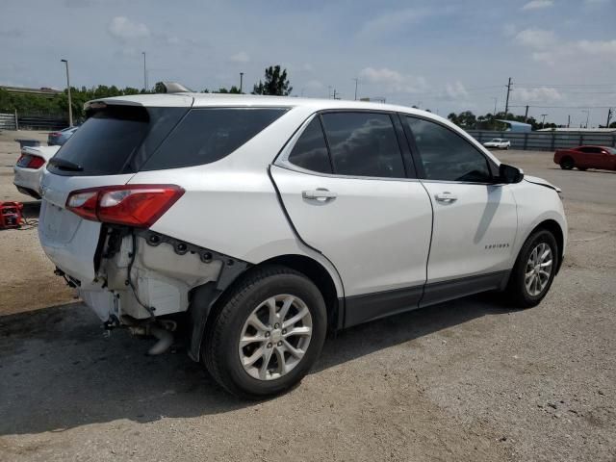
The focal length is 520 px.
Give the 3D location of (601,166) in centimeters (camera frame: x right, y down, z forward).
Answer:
(1608, -357, 2848)

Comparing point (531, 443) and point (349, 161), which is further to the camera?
point (349, 161)

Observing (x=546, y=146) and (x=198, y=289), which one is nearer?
(x=198, y=289)

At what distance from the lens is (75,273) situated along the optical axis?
291 cm

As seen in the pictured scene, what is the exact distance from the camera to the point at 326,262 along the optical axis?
3.21 meters

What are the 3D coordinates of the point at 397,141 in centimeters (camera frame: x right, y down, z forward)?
(65, -65, 375)

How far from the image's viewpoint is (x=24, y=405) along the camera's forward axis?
9.81 ft

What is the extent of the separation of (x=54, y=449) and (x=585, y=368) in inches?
134

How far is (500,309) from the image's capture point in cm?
484

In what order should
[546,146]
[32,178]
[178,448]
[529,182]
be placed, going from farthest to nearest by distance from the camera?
[546,146], [32,178], [529,182], [178,448]

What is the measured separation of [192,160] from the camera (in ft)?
9.24

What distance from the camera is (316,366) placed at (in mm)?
3604

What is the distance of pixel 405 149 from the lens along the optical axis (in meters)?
3.77

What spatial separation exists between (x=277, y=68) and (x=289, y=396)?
1334 inches

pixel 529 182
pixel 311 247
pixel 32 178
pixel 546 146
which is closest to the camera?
pixel 311 247

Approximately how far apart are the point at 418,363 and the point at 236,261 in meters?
1.64

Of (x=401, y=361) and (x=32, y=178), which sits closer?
(x=401, y=361)

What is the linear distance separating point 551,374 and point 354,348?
4.48 ft

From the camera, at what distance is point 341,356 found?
12.3 ft

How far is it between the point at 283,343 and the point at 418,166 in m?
1.65

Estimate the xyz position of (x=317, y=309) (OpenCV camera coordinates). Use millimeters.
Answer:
(56, 483, 3193)

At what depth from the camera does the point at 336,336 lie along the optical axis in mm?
3996

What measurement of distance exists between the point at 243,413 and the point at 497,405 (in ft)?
4.97
